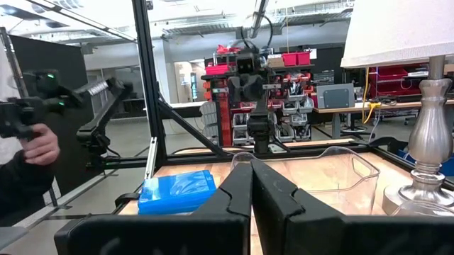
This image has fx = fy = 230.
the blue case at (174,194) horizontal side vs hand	left
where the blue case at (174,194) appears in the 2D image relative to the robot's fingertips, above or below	below
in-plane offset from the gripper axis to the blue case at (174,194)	left 0.13 m; down 0.25 m
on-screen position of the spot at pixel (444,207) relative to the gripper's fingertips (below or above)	below
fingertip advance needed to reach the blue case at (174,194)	0.32 m
